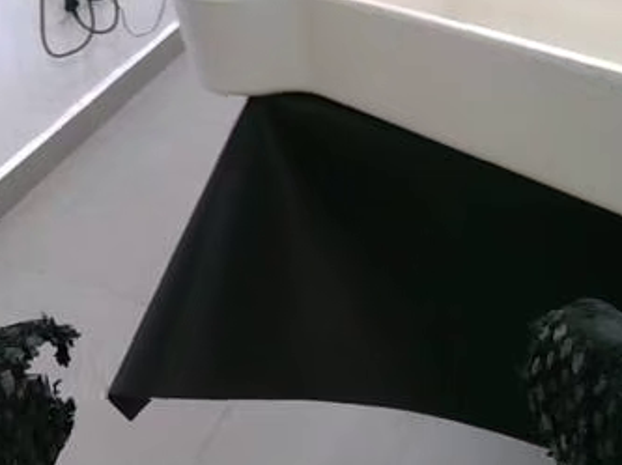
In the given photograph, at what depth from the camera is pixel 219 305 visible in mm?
325

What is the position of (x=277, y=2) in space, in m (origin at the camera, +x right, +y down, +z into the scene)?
(-0.012, -0.077, 0.264)

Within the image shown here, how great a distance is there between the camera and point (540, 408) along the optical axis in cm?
9.9

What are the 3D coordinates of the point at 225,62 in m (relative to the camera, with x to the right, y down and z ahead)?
(-0.032, -0.062, 0.283)

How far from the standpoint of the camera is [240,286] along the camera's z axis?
1.065ft

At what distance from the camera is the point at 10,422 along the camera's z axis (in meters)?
0.079

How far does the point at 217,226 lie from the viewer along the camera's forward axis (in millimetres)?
312

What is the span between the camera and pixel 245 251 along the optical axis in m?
0.318

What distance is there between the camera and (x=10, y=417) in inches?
3.14

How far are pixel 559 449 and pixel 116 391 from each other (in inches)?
10.50

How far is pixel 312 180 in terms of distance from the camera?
31.0cm

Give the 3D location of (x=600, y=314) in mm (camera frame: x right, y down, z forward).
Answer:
(34, 10, 94)

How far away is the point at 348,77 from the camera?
26.3 cm
